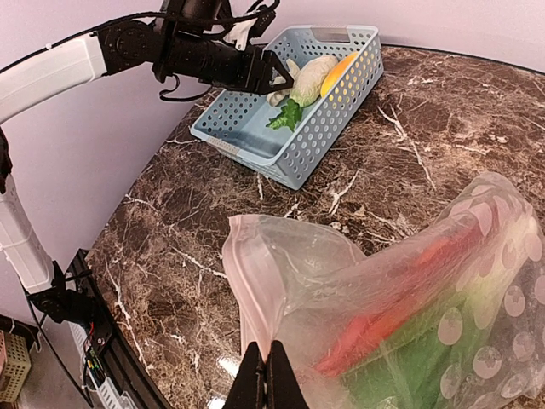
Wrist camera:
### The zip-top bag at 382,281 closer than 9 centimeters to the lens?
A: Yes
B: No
B

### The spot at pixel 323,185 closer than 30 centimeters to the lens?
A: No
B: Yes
A

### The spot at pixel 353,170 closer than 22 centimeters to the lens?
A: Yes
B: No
B

